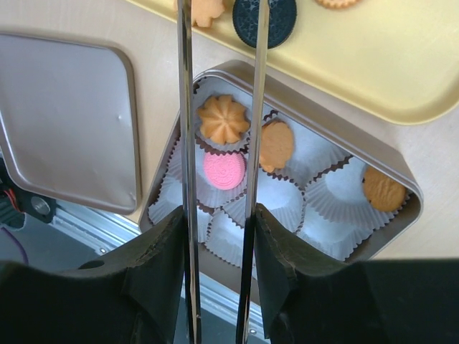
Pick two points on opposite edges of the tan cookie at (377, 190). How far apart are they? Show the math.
Real span ≈ 3.6 cm
Opposite edges: (363, 181), (401, 204)
Apparent span = √((401 - 363)² + (204 - 181)²) = 44 px
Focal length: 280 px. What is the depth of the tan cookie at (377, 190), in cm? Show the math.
Depth = focal length × real span / apparent span = 280 × 3.6 / 44 = 22.9 cm
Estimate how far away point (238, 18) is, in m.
0.207
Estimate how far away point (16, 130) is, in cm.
34.3
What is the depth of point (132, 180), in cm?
32.4
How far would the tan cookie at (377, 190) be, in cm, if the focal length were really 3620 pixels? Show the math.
Depth = focal length × real span / apparent span = 3620 × 3.6 / 44 = 296.2 cm
